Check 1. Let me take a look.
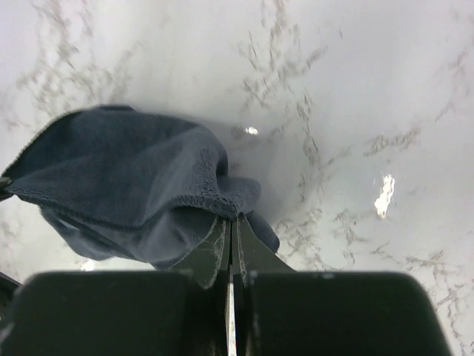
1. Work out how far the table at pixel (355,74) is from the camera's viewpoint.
about 8.5 in
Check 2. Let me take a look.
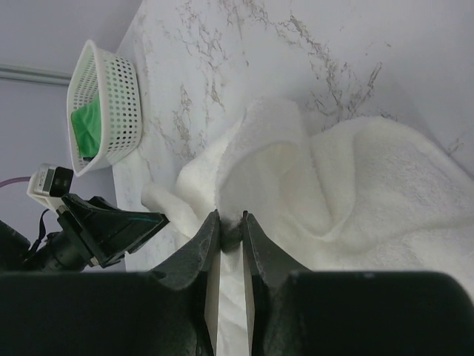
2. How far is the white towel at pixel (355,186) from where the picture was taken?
about 9.6 in
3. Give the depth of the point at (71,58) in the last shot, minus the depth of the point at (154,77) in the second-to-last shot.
17.4 in
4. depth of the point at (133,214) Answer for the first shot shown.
about 9.5 in
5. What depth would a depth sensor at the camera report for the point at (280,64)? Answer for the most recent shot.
about 11.8 in
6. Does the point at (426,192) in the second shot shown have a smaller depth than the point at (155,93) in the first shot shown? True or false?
true
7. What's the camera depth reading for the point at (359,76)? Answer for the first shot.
about 8.5 in
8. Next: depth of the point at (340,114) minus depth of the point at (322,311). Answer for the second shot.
about 8.6 in
